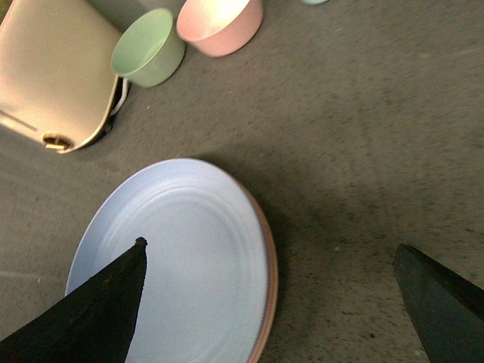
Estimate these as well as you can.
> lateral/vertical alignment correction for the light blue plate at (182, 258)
0.064m to the left / 0.128m down
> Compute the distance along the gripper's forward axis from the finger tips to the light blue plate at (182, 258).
0.131m
